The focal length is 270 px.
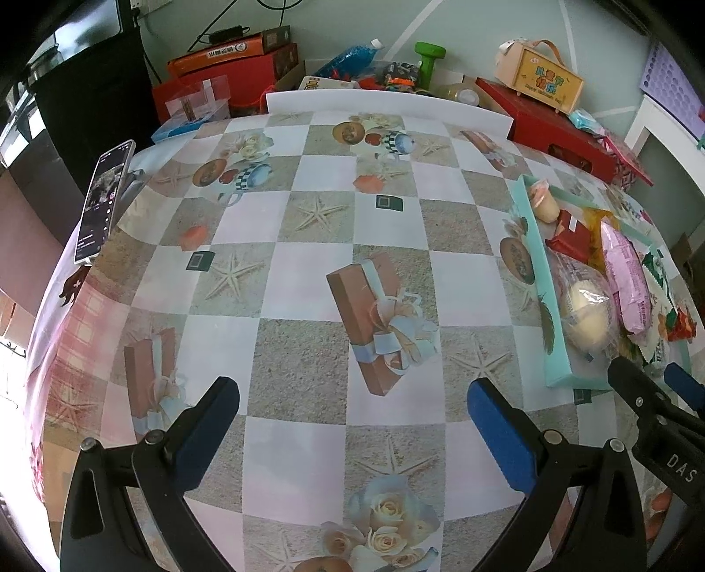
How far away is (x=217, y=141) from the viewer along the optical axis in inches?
11.41

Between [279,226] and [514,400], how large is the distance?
0.751 ft

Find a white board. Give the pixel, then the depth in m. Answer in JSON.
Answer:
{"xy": [388, 104], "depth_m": 0.330}

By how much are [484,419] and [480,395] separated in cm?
1.0

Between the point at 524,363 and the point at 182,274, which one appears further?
the point at 182,274

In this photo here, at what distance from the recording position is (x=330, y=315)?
0.183m

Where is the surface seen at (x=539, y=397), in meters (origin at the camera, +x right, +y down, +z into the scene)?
(0.138, 0.069, 0.156)

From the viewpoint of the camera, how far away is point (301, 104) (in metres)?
0.335

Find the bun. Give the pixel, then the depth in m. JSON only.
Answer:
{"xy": [584, 315], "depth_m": 0.149}

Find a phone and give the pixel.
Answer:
(102, 203)

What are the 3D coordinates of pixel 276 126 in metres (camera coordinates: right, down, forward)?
(-0.099, -0.235, 0.295)

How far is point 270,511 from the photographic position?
12.1cm

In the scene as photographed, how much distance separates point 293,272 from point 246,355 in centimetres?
7.0

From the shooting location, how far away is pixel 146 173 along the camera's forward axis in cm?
27.9

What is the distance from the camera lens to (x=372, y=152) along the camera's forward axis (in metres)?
0.277

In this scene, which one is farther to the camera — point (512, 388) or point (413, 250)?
point (413, 250)

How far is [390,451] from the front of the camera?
14.3 cm

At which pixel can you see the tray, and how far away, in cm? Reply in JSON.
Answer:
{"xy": [541, 282], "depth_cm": 19.2}

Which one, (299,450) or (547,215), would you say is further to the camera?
(547,215)

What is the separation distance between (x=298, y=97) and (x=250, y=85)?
0.168m

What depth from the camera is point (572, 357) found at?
166mm
